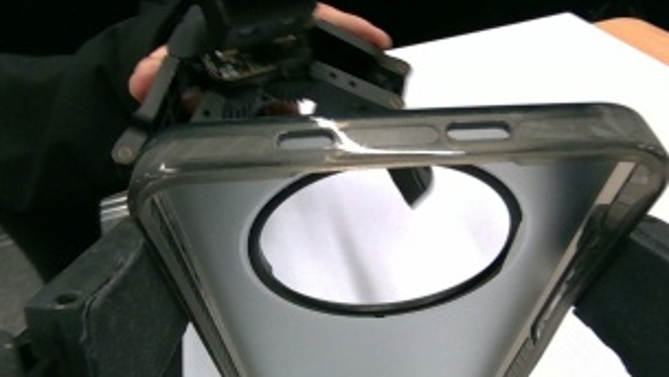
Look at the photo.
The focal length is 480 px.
Prompt: How far into the scene is the point at (560,29), counting from the camera?
Response: 22.8in

Prompt: what depth is the point at (119,334) at
Response: 2.7in

Prompt: What's the 3D distance the point at (31,14) to the point at (608,367)?
Response: 40.3in

Prompt: Tell me the distance from the viewpoint to the point at (205,152).
Response: 2.5in

Prompt: Depth reading at the point at (608,367)?
Response: 9.9in

Prompt: depth from camera for the point at (31,14)
Response: 34.5in

